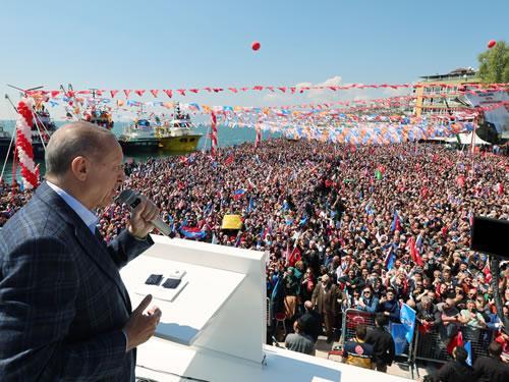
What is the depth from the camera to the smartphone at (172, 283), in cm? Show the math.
Edges: (161, 285), (181, 279)
Real span across the line of sight ≈ 13.4 cm
Span in pixels = √((181 − 161)² + (285 − 279)²) = 21 px
Focal length ≈ 330 px
Depth = focal length × real span / span in pixels = 330 × 13.4 / 21 = 210.6 cm
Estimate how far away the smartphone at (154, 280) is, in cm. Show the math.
Edges: (146, 279), (162, 280)
Real span across the line of sight ≈ 10.3 cm
Span in pixels = √((162 − 146)² + (280 − 279)²) = 16 px
Depth = focal length × real span / span in pixels = 330 × 10.3 / 16 = 212.4 cm
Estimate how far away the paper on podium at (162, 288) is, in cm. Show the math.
Edges: (138, 286), (185, 287)
Real span across the line of sight ≈ 29.5 cm
Span in pixels = √((185 − 138)² + (287 − 286)²) = 47 px
Depth = focal length × real span / span in pixels = 330 × 29.5 / 47 = 207.1 cm
